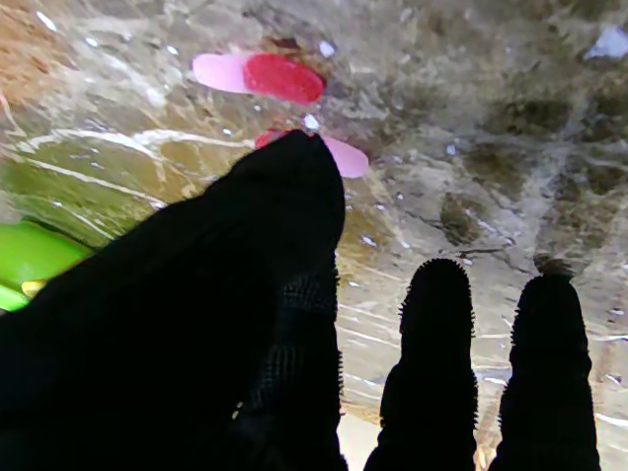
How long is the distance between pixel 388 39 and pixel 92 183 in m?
0.181

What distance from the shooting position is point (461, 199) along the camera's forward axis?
137 millimetres

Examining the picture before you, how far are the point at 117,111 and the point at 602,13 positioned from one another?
14.3 centimetres

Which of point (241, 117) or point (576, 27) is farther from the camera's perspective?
point (241, 117)

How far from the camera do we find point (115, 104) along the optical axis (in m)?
0.172

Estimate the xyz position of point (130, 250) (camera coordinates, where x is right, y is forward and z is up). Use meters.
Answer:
(-0.021, 0.065, -0.002)

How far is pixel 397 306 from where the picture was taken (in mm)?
231

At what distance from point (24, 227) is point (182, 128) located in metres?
0.228

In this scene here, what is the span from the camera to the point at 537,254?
0.474 feet

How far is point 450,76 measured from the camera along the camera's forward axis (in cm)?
10.1

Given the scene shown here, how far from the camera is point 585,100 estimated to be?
0.301 feet

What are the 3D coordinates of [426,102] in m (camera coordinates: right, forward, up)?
(0.024, 0.111, 0.028)

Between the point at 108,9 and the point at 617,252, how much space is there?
0.443 feet

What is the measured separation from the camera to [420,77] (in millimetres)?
105

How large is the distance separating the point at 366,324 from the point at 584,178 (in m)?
0.179

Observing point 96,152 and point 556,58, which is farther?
point 96,152

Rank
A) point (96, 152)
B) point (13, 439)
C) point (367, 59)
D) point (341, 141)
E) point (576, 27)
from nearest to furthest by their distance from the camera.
point (13, 439) < point (576, 27) < point (367, 59) < point (341, 141) < point (96, 152)

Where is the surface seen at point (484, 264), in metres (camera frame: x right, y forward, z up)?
(0.053, 0.163, -0.009)

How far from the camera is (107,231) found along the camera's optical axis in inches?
12.04

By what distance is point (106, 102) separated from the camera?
0.567 feet

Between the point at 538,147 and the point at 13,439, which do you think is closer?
the point at 13,439

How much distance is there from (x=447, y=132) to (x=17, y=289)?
273 mm

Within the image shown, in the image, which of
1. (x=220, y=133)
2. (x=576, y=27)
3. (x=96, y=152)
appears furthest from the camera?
(x=96, y=152)
